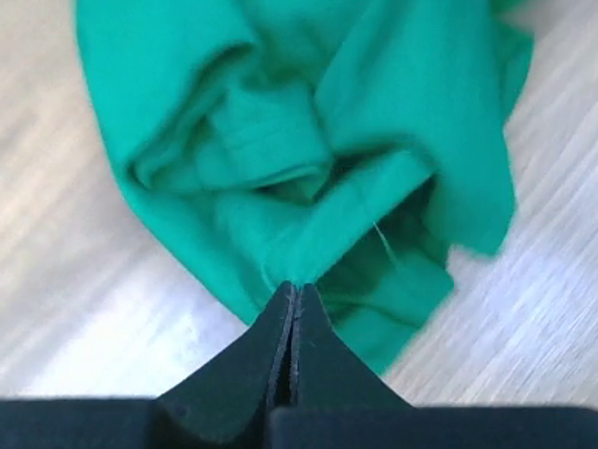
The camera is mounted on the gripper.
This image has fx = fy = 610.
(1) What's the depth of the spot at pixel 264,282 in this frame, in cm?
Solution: I'd estimate 26.3cm.
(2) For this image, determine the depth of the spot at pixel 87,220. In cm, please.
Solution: Maybe 30.3cm.
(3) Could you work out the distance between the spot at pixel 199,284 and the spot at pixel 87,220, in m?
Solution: 0.064m
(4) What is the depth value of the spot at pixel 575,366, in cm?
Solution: Estimated at 28.3cm.
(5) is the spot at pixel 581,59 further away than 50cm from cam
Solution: No
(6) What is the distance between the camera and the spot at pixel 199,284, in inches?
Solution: Roughly 11.7in from the viewpoint.
